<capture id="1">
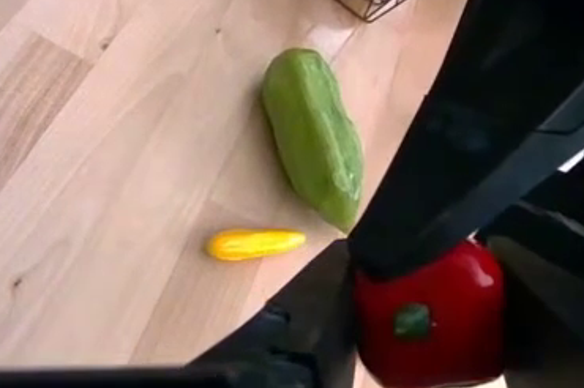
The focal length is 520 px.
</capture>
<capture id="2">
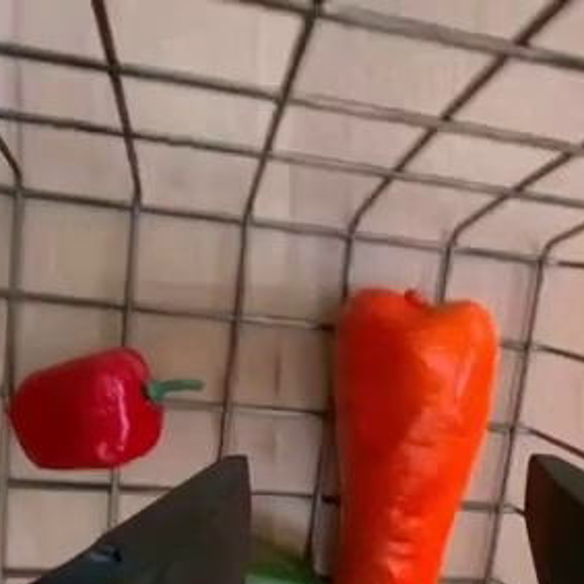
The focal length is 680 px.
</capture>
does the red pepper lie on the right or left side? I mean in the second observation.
left
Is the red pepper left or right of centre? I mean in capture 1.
right
